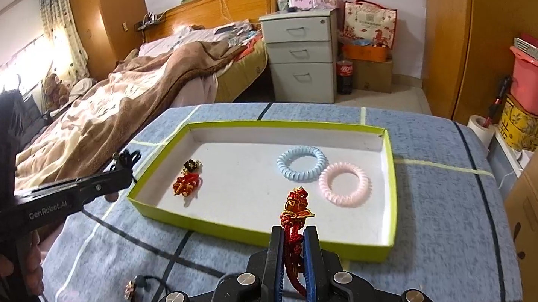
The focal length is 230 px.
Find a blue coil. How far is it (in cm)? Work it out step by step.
Location: (300, 176)
Edge pixels: (277, 163), (327, 163)
Size in pixels = 327 - 277 = 50 px
Physical size ≈ 5.5 cm
Depth = focal length × physical size / size in pixels = 230 × 5.5 / 50 = 25.3 cm
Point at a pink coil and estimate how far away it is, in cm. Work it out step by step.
Location: (338, 168)
Edge pixels: (321, 173), (365, 195)
Size in pixels = √((365 - 321)² + (195 - 173)²) = 49 px
Physical size ≈ 5.1 cm
Depth = focal length × physical size / size in pixels = 230 × 5.1 / 49 = 23.9 cm
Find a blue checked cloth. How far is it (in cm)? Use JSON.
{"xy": [453, 249], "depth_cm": 16.3}
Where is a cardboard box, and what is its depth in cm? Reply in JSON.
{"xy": [373, 76], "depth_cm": 136.6}
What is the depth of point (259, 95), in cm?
154.0
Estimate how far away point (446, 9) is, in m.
0.687
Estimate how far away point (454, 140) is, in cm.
26.3
